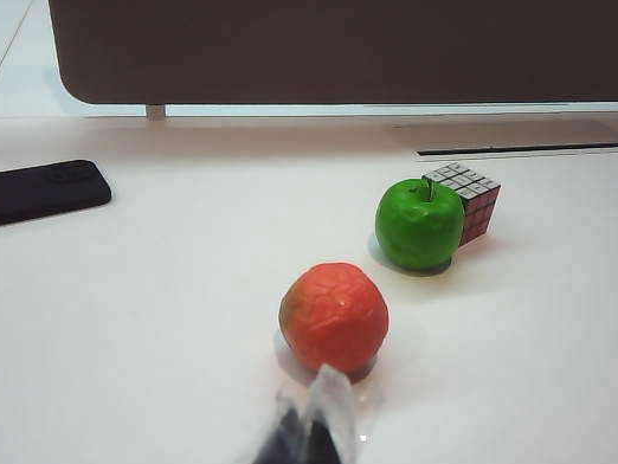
With respect to the gripper tips, the lateral displacement of the green apple at (418, 225) is 6.0 cm right.
The fingertips would come level with the green apple at (418, 225) after a forward move of 32.7 cm.
The remaining forward travel before the fingers are even with the orange-red fruit at (334, 316) is 19.9 cm.
